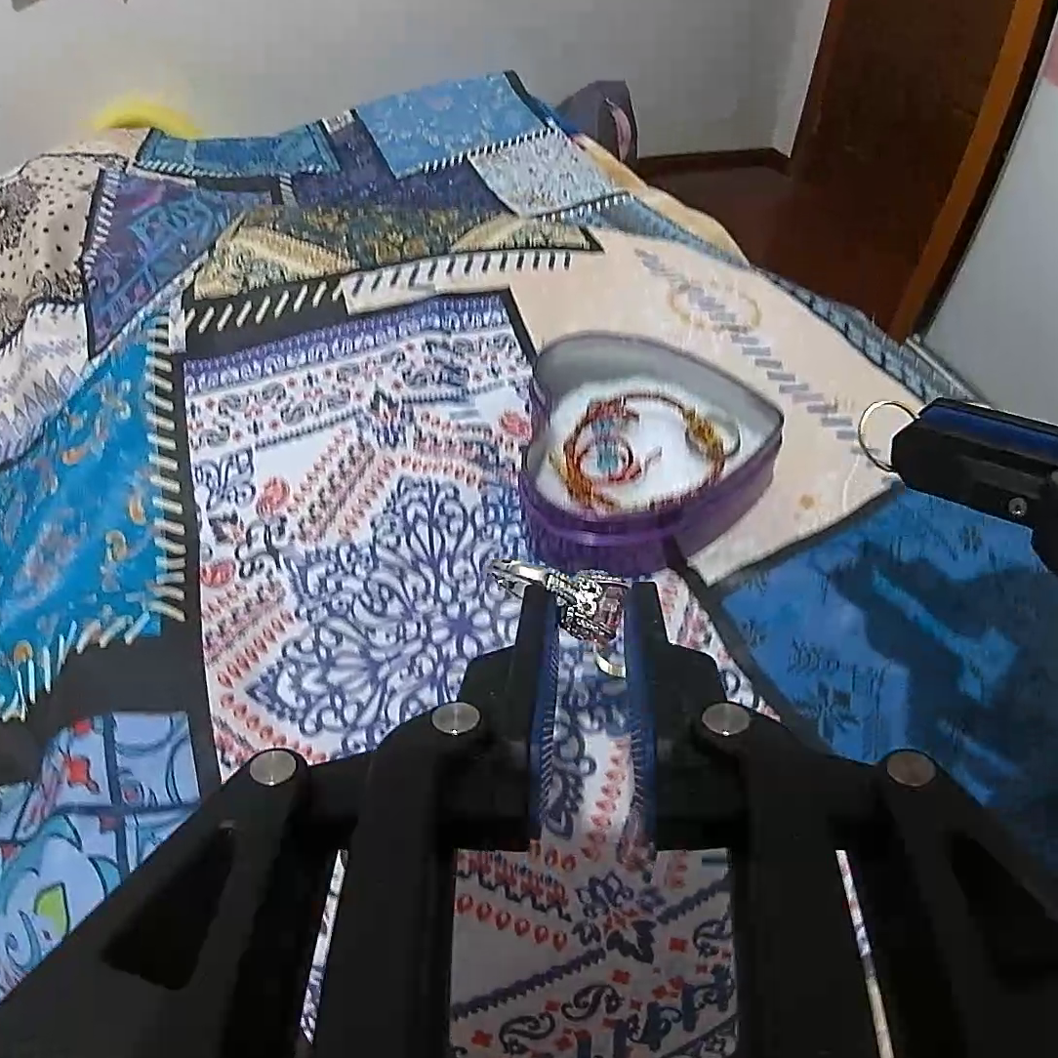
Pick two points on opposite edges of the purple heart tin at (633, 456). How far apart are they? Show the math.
Physical size ≈ 9.0 cm
Edge pixels: (529, 444), (772, 474)
Apparent size = √((772 − 529)² + (474 − 444)²) = 245 px
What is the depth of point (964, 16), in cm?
111.8
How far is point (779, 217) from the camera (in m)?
1.798
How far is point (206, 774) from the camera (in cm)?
12.4
